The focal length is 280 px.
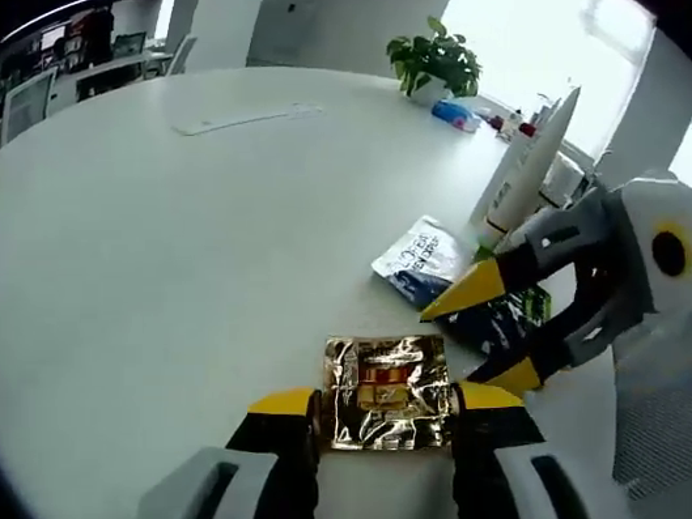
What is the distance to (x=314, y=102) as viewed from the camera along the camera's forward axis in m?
0.52

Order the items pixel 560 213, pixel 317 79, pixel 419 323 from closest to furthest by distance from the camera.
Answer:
pixel 560 213, pixel 419 323, pixel 317 79

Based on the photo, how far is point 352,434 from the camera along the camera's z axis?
101 mm

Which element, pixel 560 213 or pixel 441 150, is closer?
pixel 560 213

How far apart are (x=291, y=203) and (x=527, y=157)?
0.21 metres

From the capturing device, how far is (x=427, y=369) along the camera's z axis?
0.12 m

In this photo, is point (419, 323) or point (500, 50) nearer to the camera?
point (419, 323)

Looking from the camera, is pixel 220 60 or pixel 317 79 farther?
pixel 220 60

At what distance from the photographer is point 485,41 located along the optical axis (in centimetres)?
158.5

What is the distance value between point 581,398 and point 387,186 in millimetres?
292

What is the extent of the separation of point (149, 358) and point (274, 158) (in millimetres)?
241

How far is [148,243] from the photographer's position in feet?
0.54

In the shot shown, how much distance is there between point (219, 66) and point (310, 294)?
9.747 ft

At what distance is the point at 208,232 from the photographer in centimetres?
18.7

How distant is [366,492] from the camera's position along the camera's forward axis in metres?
0.09

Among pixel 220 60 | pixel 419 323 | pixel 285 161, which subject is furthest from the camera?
pixel 220 60

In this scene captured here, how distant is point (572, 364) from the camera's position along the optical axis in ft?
0.36

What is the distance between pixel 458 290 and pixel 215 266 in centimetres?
14.9

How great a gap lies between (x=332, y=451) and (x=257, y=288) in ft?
0.34

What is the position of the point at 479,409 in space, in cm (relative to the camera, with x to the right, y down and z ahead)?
(4.2, 4.9, 7.2)

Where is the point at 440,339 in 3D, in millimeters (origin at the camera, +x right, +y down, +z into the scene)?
(46, 40, 128)

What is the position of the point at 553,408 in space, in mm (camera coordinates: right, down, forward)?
(147, 110, 136)

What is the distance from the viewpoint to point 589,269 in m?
0.11
